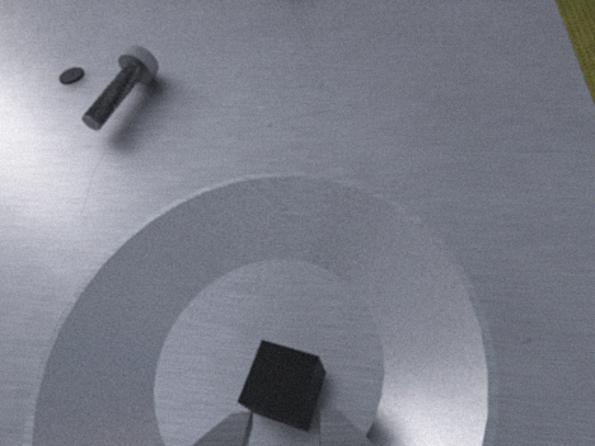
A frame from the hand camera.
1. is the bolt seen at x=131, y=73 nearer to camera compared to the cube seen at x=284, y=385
no
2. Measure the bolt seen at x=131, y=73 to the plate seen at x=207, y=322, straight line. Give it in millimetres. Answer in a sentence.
Measured in 3D, the distance from the bolt seen at x=131, y=73 to the plate seen at x=207, y=322 is 184 millimetres.
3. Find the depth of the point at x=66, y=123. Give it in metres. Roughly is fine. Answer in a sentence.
The range from the camera to the point at x=66, y=123 is 0.28 metres.
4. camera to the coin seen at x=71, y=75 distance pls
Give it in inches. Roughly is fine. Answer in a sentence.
Looking through the camera, the coin seen at x=71, y=75 is about 12 inches away.
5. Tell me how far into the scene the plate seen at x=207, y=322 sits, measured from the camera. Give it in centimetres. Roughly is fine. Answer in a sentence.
The distance from the camera to the plate seen at x=207, y=322 is 17 centimetres.
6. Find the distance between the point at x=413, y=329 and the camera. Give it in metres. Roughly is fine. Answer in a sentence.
The distance between the lens and the point at x=413, y=329 is 0.15 metres.
